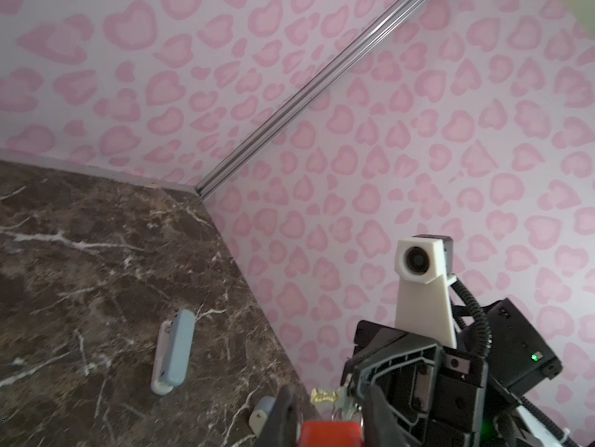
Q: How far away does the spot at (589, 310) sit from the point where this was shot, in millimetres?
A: Approximately 608 mm
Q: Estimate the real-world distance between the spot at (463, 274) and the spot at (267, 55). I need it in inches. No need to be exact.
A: Approximately 24 in
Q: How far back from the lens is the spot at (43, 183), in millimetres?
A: Approximately 509 mm
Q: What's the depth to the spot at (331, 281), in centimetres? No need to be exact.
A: Approximately 81 cm
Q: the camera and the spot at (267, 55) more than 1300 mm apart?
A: No
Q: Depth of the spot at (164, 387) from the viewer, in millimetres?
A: Approximately 454 mm
